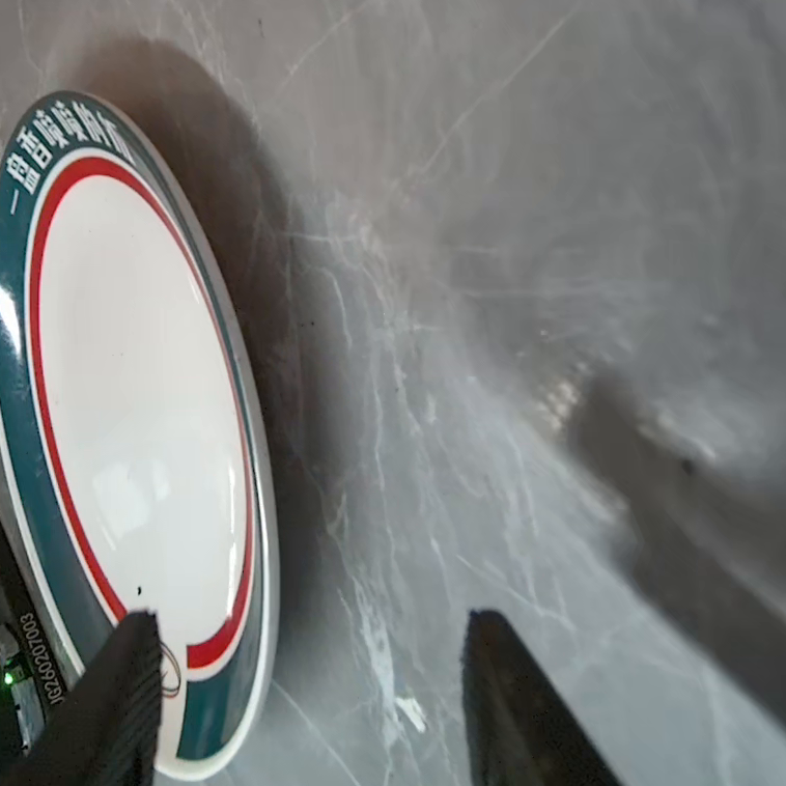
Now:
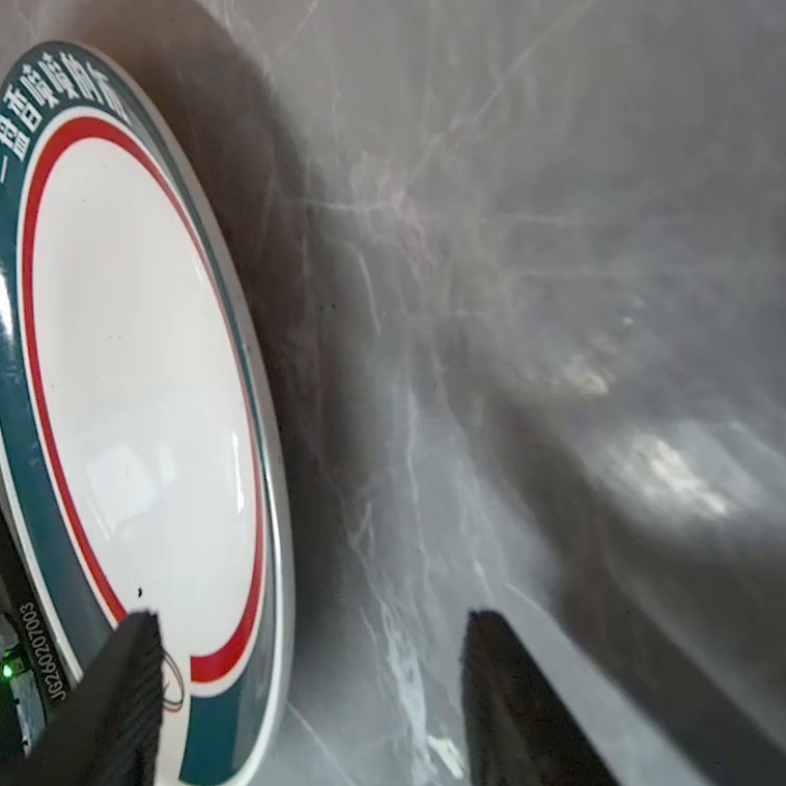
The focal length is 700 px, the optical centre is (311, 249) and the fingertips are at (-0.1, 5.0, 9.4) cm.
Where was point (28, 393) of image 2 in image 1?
[33, 408]
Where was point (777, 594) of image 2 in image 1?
[657, 545]
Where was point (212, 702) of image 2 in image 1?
[205, 685]
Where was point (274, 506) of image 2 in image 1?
[262, 502]
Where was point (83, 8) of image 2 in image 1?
[90, 58]
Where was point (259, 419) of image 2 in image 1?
[249, 423]
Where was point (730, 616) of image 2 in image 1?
[625, 566]
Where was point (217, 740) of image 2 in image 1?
[209, 719]
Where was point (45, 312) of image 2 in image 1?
[50, 332]
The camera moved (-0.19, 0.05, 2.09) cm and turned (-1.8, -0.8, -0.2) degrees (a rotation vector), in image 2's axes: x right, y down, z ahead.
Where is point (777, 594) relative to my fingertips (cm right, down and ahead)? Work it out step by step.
Same point in image 1: (657, 545)
Lens distortion: small
With the camera's turn undone = (657, 545) rotated by (1.8, 0.8, 0.2) degrees = (664, 523)
Shift in x = 664 - 777 = -113 px
Pixels from centre = 664 - 311 = 353 px
Depth = (focal length · move right - pixels from centre · move ahead) / shift = (700 · (-0.19) - 353 · 2.09) / (-113) = (-133 - 737.77) / (-113) = -870.77 / (-113) = 7.7 cm
Right of the camera ≈ 5.2 cm
Down from the camera ≈ 3.6 cm
Offset = (right, down, depth) - fingertips = (5.2, 3.6, 7.7) - (-0.1, 5.0, 9.4) = (5.3, -1.4, -1.7) cm
Would the fingertips close on that exact spot? no
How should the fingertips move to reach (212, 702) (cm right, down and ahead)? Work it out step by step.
Same point in image 1: (205, 685)
Lens distortion: small
With the camera's turn undone = (205, 685) rotated by (1.8, 0.8, 0.2) degrees = (215, 654)
Shift in y = 654 - 702 = -48 px
Pixels from centre = 654 - 249 = 405 px
Depth = (focal length · move down - pixels from centre · move ahead) / shift = (700 · 0.05 - 405 · 2.09) / (-48) = (35 - 846.45) / (-48) = -811.45 / (-48) = 16.9 cm
Right of the camera ≈ -2.4 cm
Down from the camera ≈ 10.3 cm
Offset = (right, down, depth) - fingertips = (-2.4, 10.3, 16.9) - (-0.1, 5.0, 9.4) = (-2.3, 5.3, 7.5) cm
Would the fingertips close on that exact spot? no
